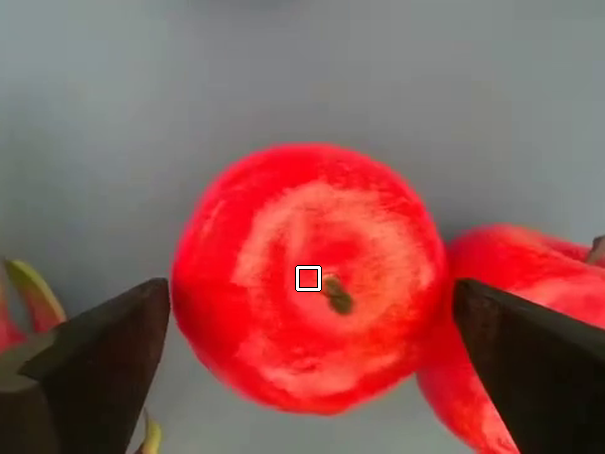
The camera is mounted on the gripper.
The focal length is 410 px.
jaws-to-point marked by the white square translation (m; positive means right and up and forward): (-0.002, 0.015, -0.015)
